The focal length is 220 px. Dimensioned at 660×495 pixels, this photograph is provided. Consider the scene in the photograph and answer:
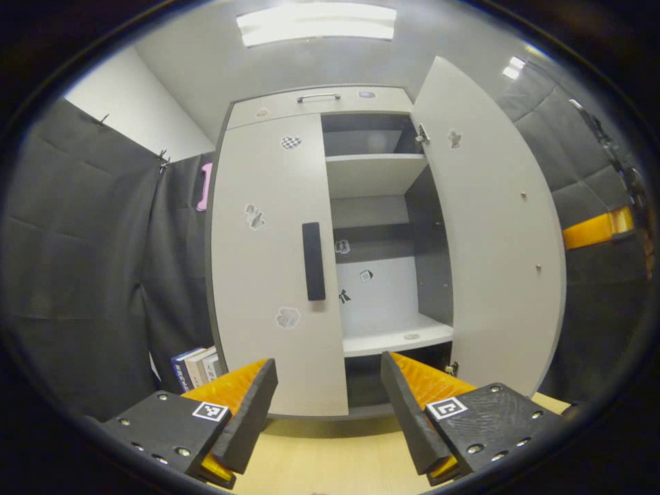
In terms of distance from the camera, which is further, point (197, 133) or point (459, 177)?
point (197, 133)

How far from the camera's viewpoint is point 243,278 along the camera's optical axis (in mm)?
413

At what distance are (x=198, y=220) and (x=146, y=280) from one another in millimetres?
478

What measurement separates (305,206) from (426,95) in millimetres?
416

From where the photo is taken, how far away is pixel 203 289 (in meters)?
0.906

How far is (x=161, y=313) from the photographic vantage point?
83.5 centimetres

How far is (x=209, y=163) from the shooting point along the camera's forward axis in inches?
41.77

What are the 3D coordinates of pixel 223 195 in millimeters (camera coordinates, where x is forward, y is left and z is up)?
(447, 241, 135)

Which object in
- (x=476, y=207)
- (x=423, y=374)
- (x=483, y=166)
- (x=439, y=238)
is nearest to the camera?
(x=423, y=374)

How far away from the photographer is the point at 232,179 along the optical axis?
453 millimetres

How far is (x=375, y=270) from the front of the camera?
0.726 m

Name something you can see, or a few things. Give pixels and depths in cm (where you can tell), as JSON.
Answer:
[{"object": "wooden table", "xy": [328, 454]}, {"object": "shoe cabinet", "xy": [313, 102], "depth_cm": 48.9}, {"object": "shelves", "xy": [392, 337], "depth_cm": 45.8}, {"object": "dark vertical handle", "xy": [313, 260], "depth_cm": 37.3}]

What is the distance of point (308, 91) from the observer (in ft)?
1.648

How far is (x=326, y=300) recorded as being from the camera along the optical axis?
39.5cm

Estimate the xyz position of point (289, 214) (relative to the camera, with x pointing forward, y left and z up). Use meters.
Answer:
(0.429, 0.080, 0.076)

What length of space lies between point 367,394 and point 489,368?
0.359 m

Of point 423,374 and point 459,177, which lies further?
point 459,177

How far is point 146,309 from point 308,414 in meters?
1.004
